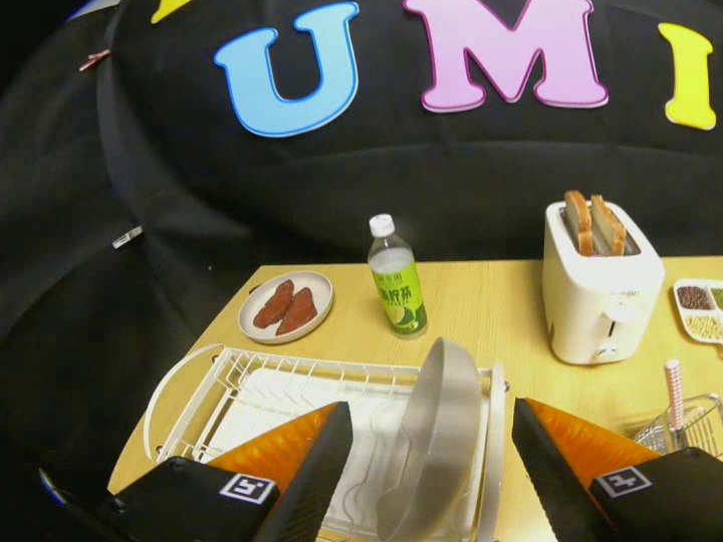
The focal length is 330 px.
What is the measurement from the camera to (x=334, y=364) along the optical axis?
0.384 m

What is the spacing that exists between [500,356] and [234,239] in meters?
0.771

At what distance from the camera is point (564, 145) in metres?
0.474

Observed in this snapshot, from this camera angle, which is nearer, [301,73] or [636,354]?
[636,354]

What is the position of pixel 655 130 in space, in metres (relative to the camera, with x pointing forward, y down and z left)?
(0.383, -0.326, -0.539)

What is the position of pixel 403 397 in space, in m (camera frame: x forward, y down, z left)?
(0.388, 0.185, -0.046)

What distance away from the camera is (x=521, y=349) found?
40.2cm

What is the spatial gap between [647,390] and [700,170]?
1.902 feet

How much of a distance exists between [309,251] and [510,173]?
50.7cm

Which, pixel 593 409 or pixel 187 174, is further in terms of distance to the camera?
pixel 187 174

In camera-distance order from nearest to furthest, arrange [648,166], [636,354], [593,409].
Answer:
1. [593,409]
2. [636,354]
3. [648,166]

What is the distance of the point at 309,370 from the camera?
1.562 ft

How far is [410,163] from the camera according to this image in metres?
0.587

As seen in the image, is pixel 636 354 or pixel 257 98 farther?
pixel 257 98

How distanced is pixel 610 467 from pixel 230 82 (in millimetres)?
813

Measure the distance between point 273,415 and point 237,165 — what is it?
60.4cm

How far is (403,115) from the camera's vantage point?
529 millimetres

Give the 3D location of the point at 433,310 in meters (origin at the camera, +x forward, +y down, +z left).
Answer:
(0.527, 0.075, -0.116)

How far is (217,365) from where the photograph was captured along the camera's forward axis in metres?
0.449

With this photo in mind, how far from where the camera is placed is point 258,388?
0.464 metres

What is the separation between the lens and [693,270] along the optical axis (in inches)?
14.90

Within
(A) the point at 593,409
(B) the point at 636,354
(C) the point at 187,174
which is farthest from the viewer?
(C) the point at 187,174

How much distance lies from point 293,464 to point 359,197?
24.57 inches
